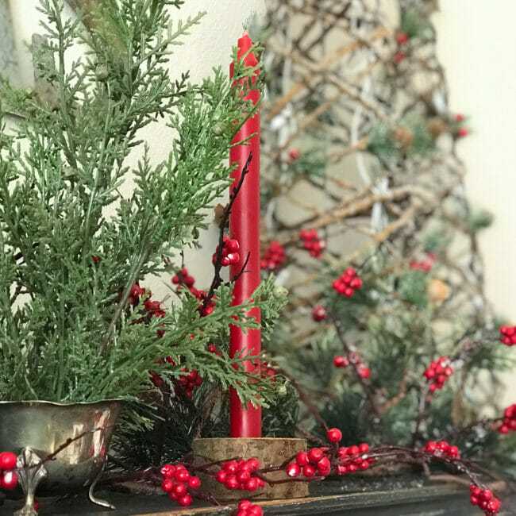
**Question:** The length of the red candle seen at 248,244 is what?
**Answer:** Approximately 11.2 inches

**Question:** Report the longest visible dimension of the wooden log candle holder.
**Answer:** Approximately 3.1 inches

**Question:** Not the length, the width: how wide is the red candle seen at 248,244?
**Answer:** Approximately 0.7 inches

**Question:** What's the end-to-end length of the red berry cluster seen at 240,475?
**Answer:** Approximately 1.2 inches

